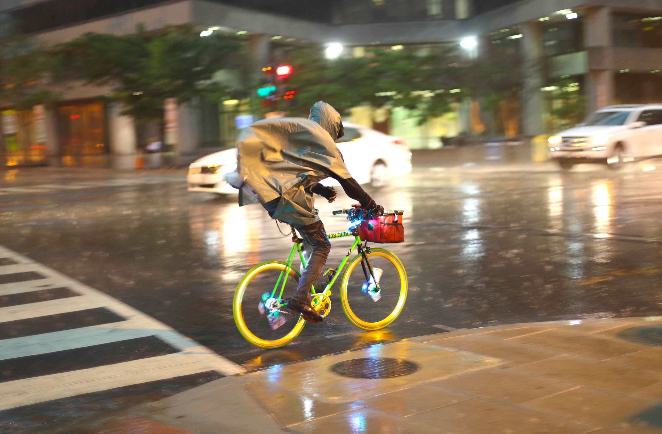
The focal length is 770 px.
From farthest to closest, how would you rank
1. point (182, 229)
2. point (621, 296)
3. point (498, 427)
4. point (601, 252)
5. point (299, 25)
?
1. point (299, 25)
2. point (182, 229)
3. point (601, 252)
4. point (621, 296)
5. point (498, 427)

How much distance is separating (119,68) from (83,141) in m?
18.7

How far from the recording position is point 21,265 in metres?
10.1

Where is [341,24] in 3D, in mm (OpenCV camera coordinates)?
(783, -13818, 55354)

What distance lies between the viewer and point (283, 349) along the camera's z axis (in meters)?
5.94

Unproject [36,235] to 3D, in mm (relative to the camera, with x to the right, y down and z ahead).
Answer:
(-5032, 314, 13135)

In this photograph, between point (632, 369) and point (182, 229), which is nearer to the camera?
point (632, 369)

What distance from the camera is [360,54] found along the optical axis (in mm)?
56587

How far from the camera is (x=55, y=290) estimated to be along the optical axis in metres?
8.36

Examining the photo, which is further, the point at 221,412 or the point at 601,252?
the point at 601,252

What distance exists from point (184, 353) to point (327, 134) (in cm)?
198

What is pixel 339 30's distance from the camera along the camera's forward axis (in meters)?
55.1

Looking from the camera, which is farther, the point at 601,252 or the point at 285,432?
the point at 601,252

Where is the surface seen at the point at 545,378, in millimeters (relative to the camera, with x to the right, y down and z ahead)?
(1300, 980, 4690)

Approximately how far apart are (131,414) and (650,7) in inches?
1871

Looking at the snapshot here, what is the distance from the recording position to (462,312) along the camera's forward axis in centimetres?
697

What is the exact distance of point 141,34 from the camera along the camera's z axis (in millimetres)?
40043

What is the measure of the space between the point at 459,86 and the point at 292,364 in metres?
34.7

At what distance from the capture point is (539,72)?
136 feet

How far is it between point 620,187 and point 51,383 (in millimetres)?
15524

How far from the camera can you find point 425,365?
5101 mm

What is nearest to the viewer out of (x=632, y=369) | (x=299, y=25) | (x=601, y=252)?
(x=632, y=369)

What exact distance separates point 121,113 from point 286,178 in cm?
3341
